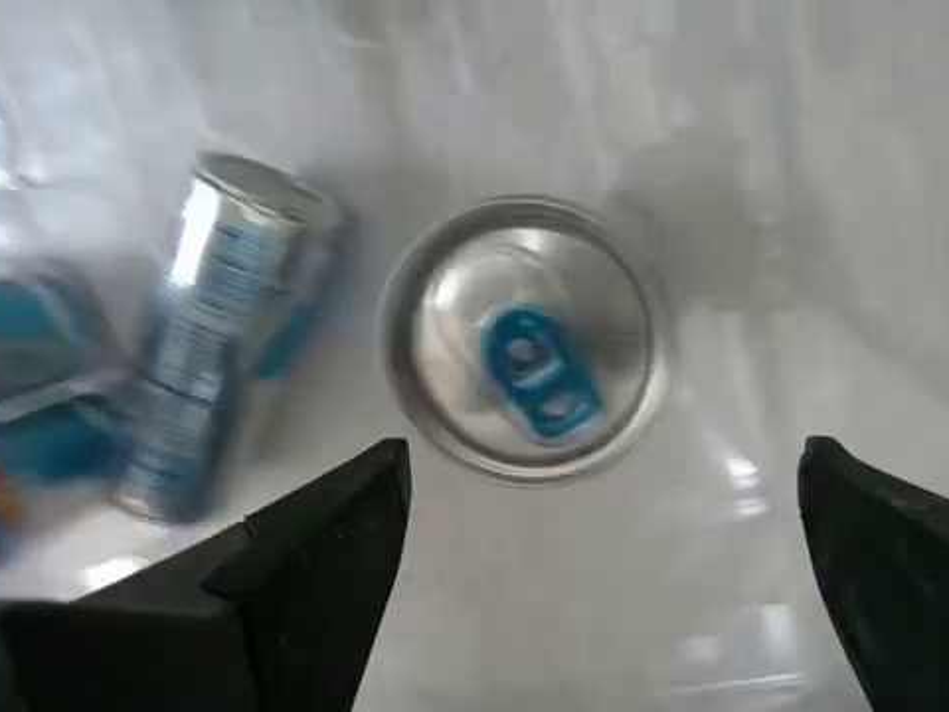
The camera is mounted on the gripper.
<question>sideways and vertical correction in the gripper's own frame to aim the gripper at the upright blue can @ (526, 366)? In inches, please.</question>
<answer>The in-plane displacement from the gripper axis to the upright blue can @ (526, 366) amounts to 0.7 inches to the left and 1.3 inches down.</answer>
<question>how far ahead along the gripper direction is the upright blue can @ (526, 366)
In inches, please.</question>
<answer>The forward offset of the upright blue can @ (526, 366) from the gripper's fingertips along the approach axis is 5.6 inches.</answer>
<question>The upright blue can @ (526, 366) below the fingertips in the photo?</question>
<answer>No.</answer>
